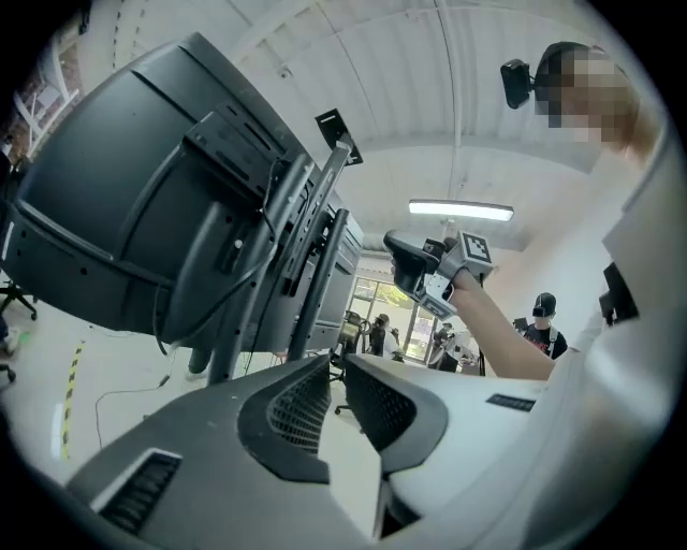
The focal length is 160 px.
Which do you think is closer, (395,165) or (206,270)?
(206,270)

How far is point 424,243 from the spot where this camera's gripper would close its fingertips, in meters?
0.228

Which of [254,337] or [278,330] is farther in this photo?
[278,330]

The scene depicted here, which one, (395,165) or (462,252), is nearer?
(462,252)

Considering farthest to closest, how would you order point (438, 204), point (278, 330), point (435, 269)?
1. point (438, 204)
2. point (278, 330)
3. point (435, 269)

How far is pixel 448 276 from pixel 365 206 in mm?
2912

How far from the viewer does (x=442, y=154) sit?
4.066 ft

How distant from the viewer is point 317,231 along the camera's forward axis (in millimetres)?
476

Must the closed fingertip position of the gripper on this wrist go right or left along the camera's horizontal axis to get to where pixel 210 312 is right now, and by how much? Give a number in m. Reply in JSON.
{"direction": "left", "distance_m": 0.288}

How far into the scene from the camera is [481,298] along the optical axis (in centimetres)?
20.4

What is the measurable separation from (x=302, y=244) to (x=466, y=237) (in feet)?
1.224

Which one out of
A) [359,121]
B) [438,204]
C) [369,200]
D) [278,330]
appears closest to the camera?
[278,330]

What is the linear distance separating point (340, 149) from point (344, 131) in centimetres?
11.5

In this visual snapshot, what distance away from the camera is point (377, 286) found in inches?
225.75

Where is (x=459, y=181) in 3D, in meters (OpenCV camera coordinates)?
(1.472, -1.131, 1.610)

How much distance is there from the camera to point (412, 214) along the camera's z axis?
263.9cm

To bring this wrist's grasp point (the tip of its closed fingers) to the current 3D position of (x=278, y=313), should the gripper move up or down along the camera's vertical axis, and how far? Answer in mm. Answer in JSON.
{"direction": "down", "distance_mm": 69}

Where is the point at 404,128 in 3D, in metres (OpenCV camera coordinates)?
(0.635, -1.467, 1.281)

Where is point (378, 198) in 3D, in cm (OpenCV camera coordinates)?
(60.3, -121.9, 253.0)

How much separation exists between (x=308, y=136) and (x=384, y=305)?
5.298m

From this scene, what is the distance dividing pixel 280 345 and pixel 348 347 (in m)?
2.062

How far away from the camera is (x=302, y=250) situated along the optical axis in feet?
1.405

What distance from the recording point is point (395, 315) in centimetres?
557.3

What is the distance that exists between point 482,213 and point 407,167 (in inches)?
41.68

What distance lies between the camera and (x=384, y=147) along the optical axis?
1.452 meters

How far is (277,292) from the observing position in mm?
443

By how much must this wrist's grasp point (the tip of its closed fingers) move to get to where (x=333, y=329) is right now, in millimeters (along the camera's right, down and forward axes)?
(-50, 225, 642)
